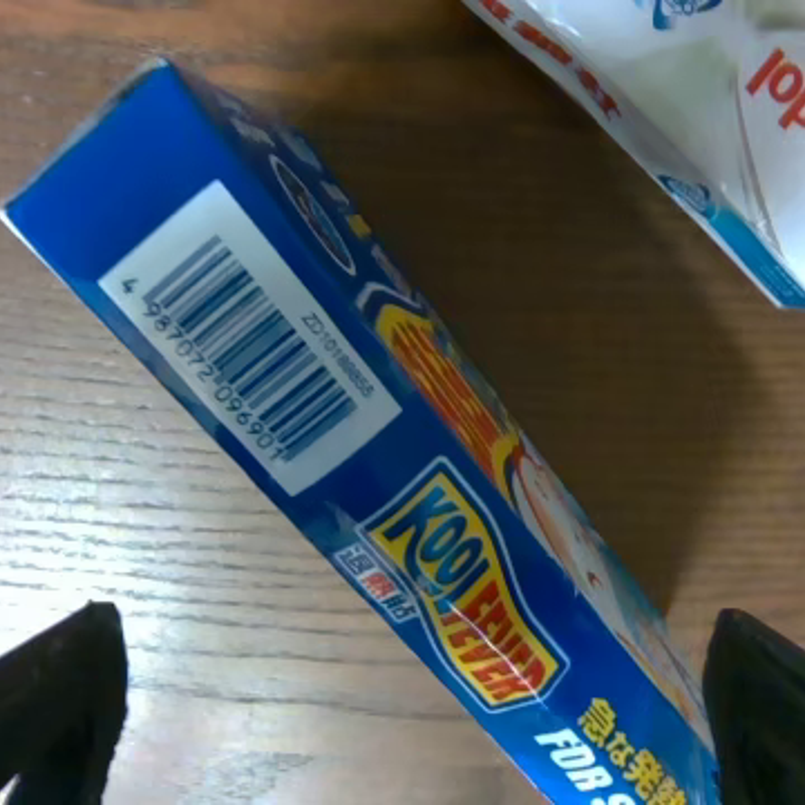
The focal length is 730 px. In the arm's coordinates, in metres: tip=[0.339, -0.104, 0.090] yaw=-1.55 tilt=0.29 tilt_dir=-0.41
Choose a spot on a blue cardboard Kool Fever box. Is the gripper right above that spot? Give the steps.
Blue cardboard Kool Fever box: at (184, 213)
Going straight down, the gripper lands at: (412, 665)
Offset right in the picture ≈ -0.026 m
Offset up in the picture ≈ 0.057 m
Picture right, in the arm's axes = (cos(yaw), sin(yaw)) = (cos(-1.55), sin(-1.55)) = (0.021, -1.000)
Picture up, in the arm's axes = (-sin(yaw), cos(yaw)) = (1.000, 0.021)
Move = offset right * picture right + offset up * picture up = -0.026 * (0.021, -1.000) + 0.057 * (1.000, 0.021) = (0.056, 0.027) m
Goal = tip + move = (0.339, -0.104) + (0.056, 0.027) = (0.395, -0.077) m
Distance to move = sqrt(0.056^2 + 0.027^2) = 0.062 m
Lined up (within 0.02 m)? 0.062 >= 0.02, so no
